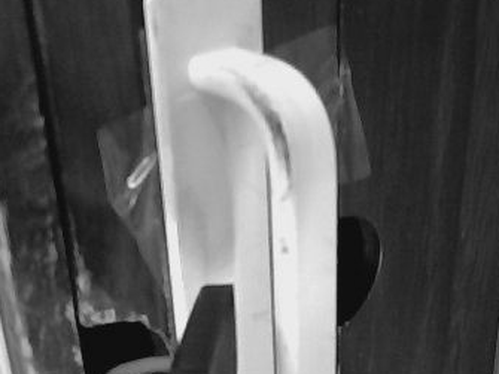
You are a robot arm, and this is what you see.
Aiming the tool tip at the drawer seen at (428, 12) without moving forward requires 20 millimetres right and 66 millimetres up.
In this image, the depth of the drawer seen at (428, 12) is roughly 206 millimetres.
